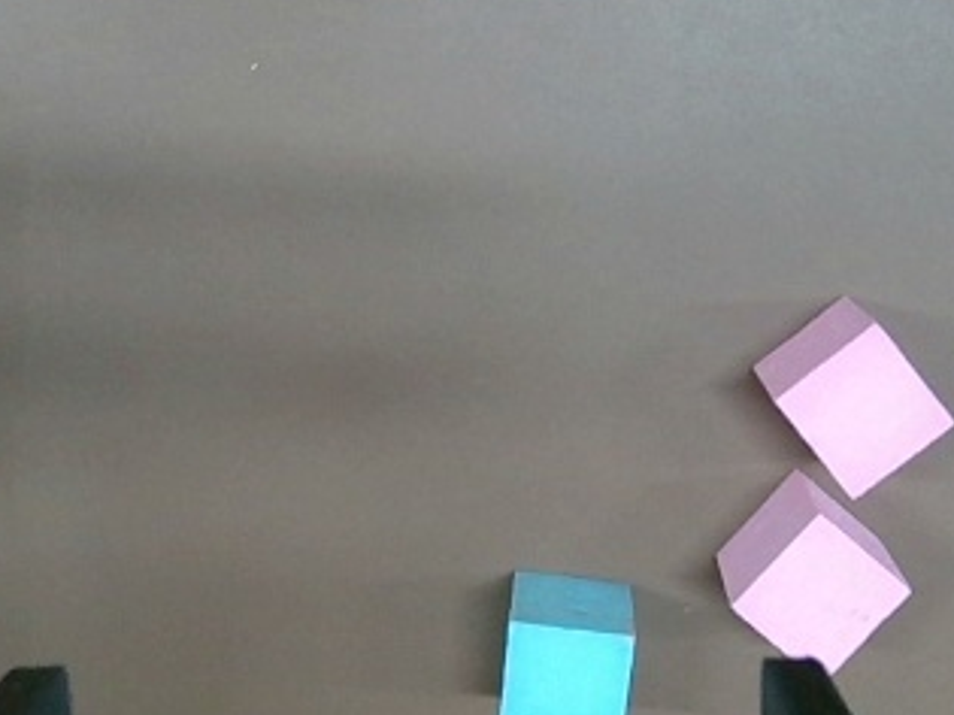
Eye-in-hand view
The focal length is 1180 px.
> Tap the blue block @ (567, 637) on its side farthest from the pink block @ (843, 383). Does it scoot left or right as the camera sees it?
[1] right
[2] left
1
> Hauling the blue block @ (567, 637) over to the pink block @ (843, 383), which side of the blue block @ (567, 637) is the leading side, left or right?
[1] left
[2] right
2
